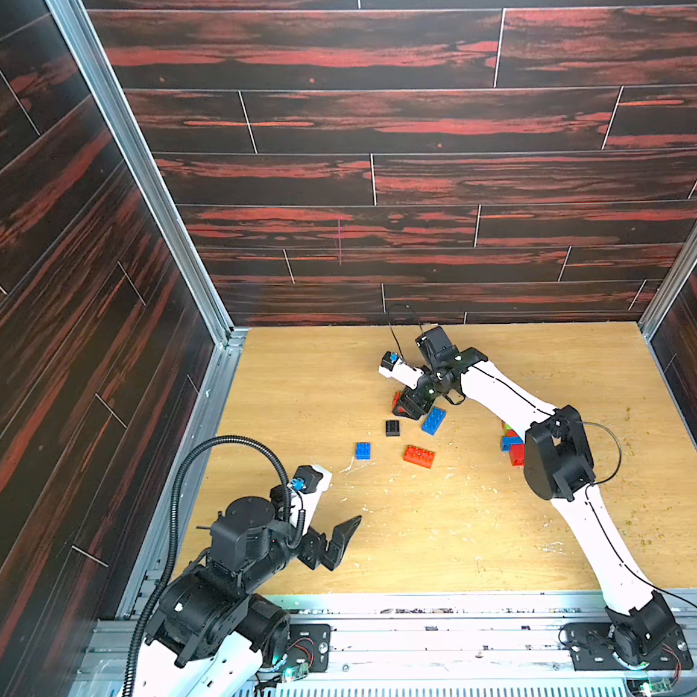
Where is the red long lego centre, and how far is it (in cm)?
(413, 455), 96.8 cm
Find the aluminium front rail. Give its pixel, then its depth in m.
(381, 644), 0.766 m
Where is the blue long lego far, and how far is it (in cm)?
(433, 422), 102.2 cm
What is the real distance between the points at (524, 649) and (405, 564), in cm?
25.2
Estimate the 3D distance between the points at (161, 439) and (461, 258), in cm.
80.0
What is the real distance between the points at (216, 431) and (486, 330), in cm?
74.2
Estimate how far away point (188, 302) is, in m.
1.101
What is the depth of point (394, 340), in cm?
94.1
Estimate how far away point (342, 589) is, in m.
0.820
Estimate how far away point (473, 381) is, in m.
0.766
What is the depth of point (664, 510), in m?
0.910
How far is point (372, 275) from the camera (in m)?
1.109
